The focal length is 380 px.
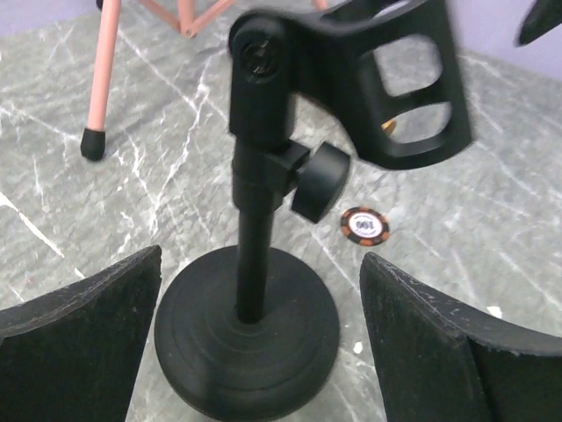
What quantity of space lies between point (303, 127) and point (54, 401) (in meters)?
0.35

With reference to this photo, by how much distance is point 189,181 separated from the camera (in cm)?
33.0

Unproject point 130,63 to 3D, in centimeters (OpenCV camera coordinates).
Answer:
(-18.5, -18.0, 46.1)

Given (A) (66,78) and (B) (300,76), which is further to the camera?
(A) (66,78)

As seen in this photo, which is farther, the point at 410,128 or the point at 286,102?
the point at 410,128

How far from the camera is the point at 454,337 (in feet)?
0.24

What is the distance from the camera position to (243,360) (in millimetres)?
212

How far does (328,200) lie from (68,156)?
30.0cm

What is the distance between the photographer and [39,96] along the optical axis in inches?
15.71

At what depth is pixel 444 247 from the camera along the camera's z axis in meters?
0.30

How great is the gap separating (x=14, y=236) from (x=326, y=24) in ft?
0.93

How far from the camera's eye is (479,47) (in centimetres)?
57.6

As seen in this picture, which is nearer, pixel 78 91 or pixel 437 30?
pixel 437 30

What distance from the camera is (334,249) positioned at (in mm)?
293

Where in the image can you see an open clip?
(408, 88)

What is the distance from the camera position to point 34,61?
0.45 meters

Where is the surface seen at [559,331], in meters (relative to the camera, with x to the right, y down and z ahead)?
(0.192, 0.083, 0.261)

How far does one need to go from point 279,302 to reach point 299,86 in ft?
0.50
